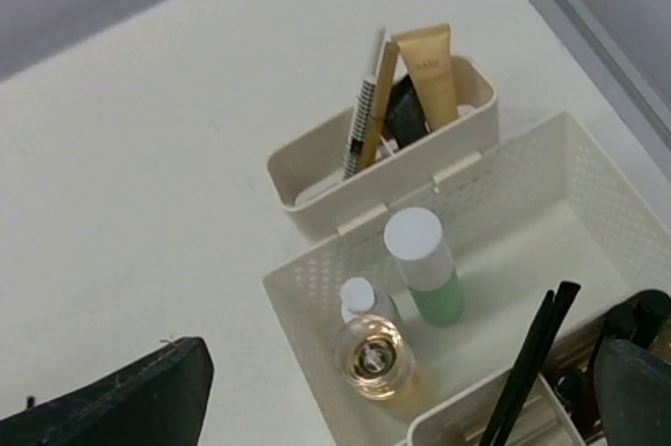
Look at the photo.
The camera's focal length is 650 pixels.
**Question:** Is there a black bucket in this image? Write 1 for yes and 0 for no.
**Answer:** 0

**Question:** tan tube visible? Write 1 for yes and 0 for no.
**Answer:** 1

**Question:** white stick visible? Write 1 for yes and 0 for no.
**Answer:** 1

